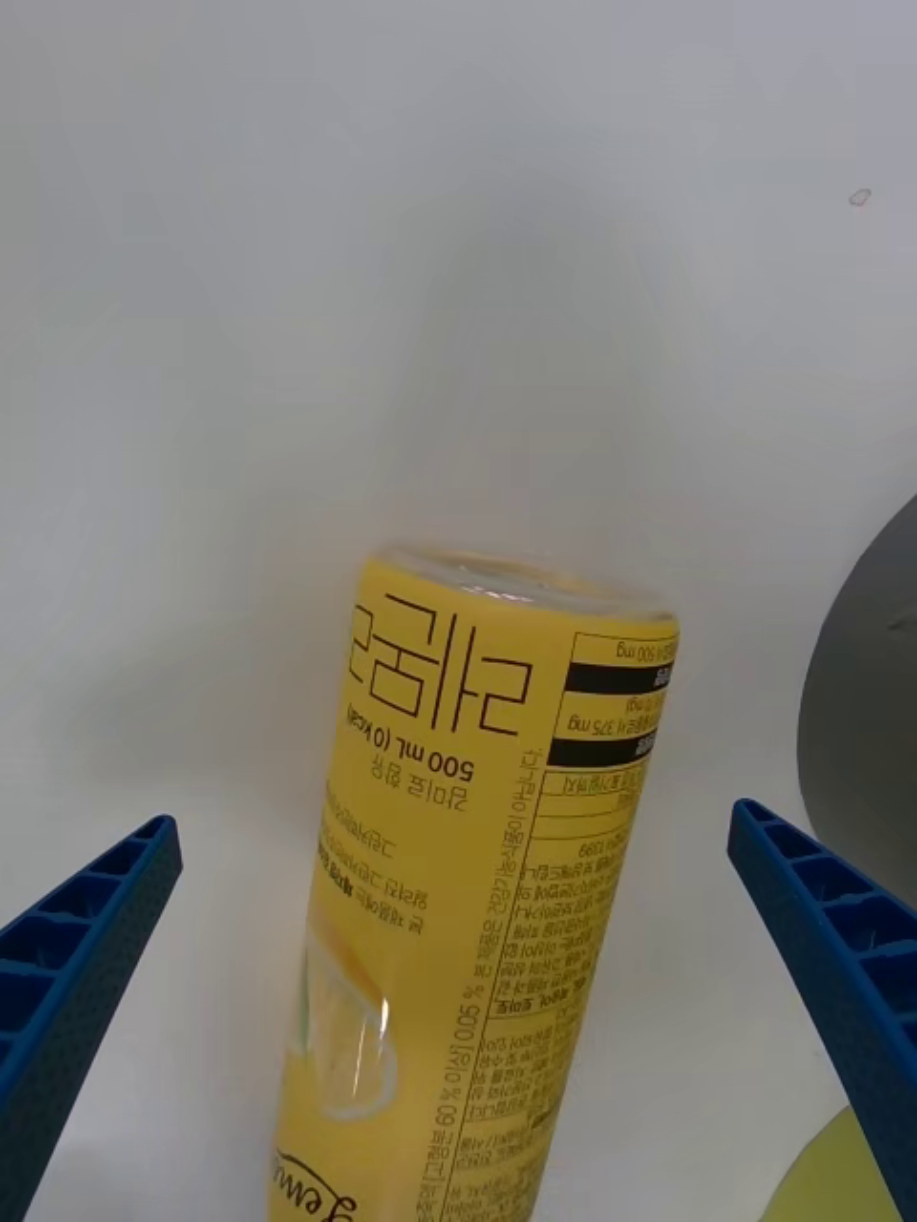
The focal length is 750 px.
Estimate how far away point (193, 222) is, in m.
0.147
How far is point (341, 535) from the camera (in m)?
0.170
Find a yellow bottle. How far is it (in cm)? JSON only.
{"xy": [486, 896], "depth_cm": 12.9}
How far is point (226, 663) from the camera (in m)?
0.169
